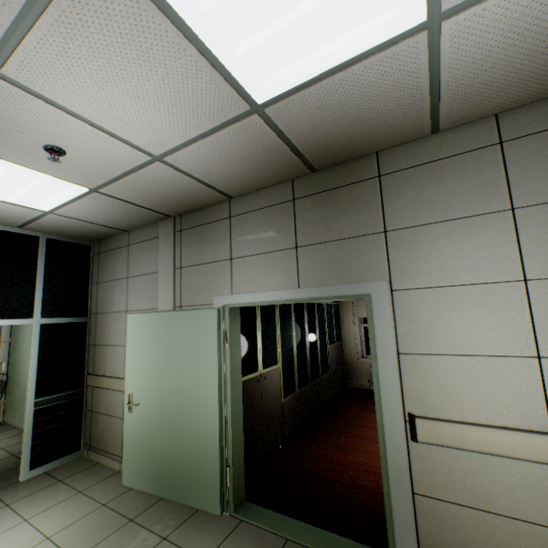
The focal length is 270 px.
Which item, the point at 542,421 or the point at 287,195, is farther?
the point at 287,195

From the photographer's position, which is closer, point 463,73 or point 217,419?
point 463,73

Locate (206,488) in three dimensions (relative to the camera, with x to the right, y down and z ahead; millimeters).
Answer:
(-684, 2182, 2787)

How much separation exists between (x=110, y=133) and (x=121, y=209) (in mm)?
1491

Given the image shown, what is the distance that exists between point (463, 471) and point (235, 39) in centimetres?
292

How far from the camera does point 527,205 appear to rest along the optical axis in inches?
71.9

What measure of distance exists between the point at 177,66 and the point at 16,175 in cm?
205

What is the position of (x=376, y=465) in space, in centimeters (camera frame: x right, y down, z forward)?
(130, 244, 349)

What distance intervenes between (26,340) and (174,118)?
618 cm

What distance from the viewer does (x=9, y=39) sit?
4.24ft

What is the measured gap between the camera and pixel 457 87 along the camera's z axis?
5.54 feet

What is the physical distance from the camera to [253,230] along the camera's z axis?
2.96 metres

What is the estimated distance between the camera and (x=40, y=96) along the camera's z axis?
162 cm

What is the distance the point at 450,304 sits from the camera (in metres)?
1.99

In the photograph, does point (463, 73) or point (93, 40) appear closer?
point (93, 40)

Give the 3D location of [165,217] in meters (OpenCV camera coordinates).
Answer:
(-1.42, -0.75, 3.60)

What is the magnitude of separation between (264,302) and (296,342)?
232cm

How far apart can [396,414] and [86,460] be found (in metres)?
4.41

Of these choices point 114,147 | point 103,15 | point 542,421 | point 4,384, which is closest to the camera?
point 103,15

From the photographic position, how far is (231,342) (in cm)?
300

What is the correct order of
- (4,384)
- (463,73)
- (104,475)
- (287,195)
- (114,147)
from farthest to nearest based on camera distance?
(4,384)
(104,475)
(287,195)
(114,147)
(463,73)

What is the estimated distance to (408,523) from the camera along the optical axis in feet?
6.44

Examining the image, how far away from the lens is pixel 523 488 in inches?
66.9
